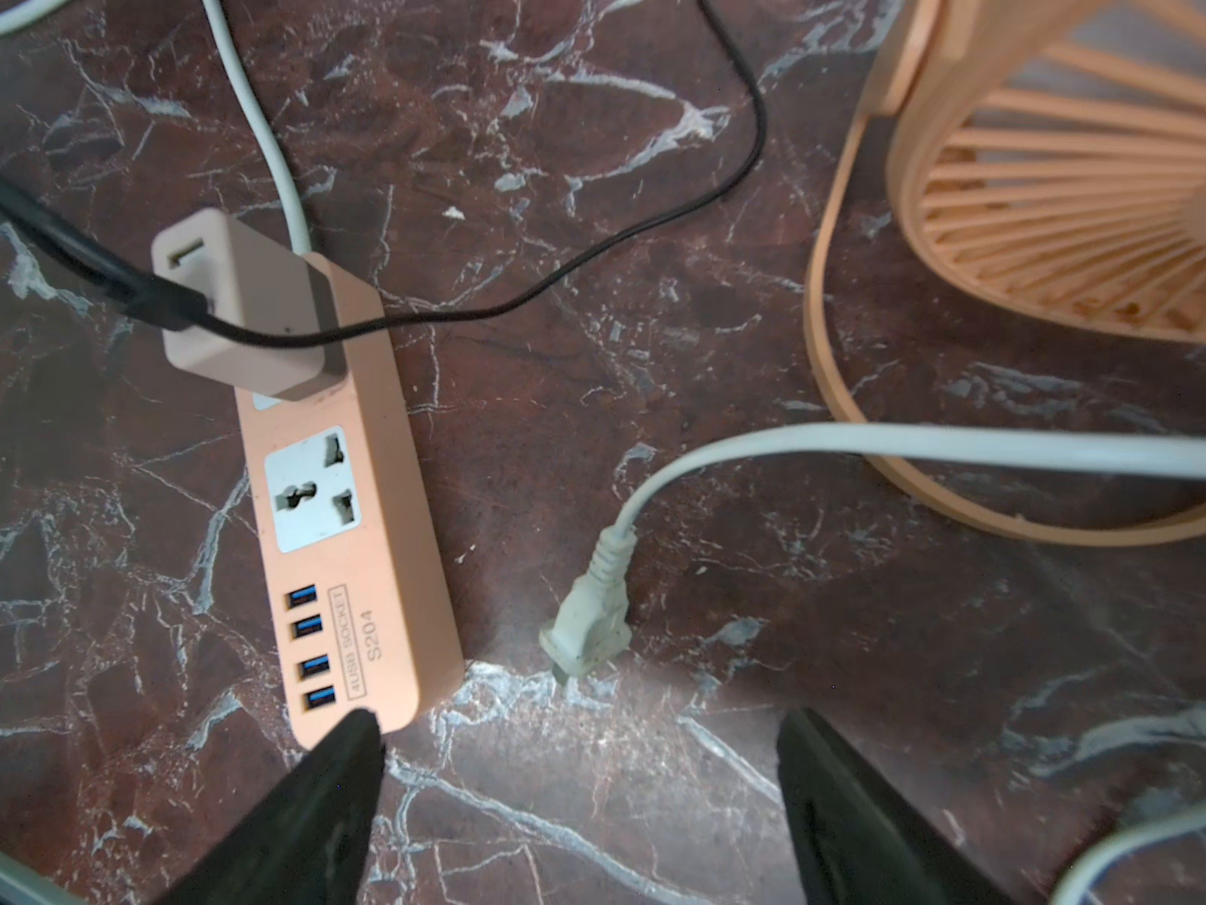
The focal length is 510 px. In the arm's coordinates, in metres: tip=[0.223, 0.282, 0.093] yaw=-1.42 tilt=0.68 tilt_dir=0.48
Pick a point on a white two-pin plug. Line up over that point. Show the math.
White two-pin plug: pixel (591, 619)
Spot straight below the gripper: (640, 649)
Gap right in the image ≈ -0.010 m
Gap up in the image ≈ 0.013 m
Image right, in the arm's axes = (cos(yaw), sin(yaw)) = (cos(-1.42), sin(-1.42)) = (0.150, -0.989)
Image up, in the arm's axes = (-sin(yaw), cos(yaw)) = (0.989, 0.150)
Move = gap right · image right + gap up · image up = -0.010 · (0.150, -0.989) + 0.013 · (0.989, 0.150) = (0.011, 0.012) m
Goal = tip + move = (0.223, 0.282) + (0.011, 0.012) = (0.234, 0.294) m
Distance to move = √(0.011² + 0.012²) = 0.016 m
Lined up already (within 0.02 m)? 0.016 < 0.02, so yes
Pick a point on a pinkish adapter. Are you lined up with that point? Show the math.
Pinkish adapter: pixel (242, 306)
Spot straight below the gripper: (640, 649)
Gap right in the image ≈ -0.096 m
Gap up in the image ≈ 0.092 m
Image right, in the arm's axes = (cos(yaw), sin(yaw)) = (cos(-1.42), sin(-1.42)) = (0.150, -0.989)
Image up, in the arm's axes = (-sin(yaw), cos(yaw)) = (0.989, 0.150)
Move = gap right · image right + gap up · image up = -0.096 · (0.150, -0.989) + 0.092 · (0.989, 0.150) = (0.077, 0.109) m
Goal = tip + move = (0.223, 0.282) + (0.077, 0.109) = (0.300, 0.391) m
Distance to move = √(0.077² + 0.109²) = 0.133 m
Lined up (within 0.02 m)? 0.133 ≥ 0.02, so no
